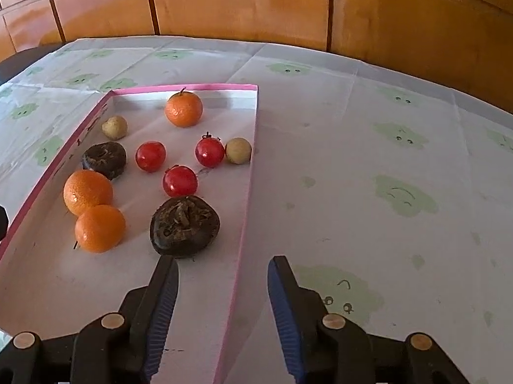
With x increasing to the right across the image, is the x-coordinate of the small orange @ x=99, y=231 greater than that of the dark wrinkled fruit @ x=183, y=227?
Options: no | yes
no
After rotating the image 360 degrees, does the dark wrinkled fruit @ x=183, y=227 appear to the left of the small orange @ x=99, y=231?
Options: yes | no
no
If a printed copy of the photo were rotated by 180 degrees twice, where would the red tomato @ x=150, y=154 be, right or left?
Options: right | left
left
